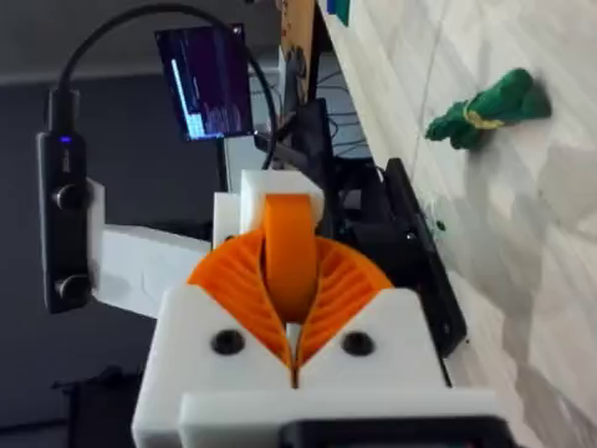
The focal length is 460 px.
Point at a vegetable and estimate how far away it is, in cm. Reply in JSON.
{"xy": [489, 111], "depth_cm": 26.1}
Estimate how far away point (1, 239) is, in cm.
248.5
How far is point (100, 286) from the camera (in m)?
0.360
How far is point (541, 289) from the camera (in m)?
0.272
